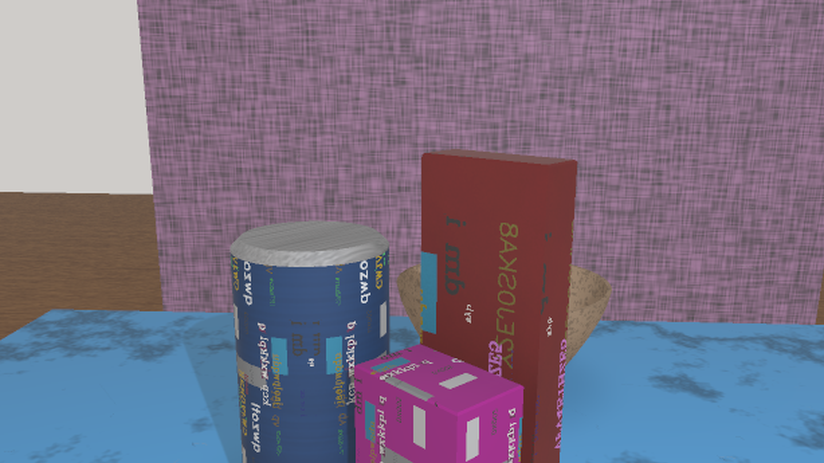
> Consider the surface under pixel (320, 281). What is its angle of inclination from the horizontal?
Approximately 90 deg.
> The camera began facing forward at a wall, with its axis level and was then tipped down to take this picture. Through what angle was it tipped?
Approximately 12 deg.
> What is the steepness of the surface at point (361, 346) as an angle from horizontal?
Approximately 90 deg.
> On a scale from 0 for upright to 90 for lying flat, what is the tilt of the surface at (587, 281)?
Approximately 16 deg.
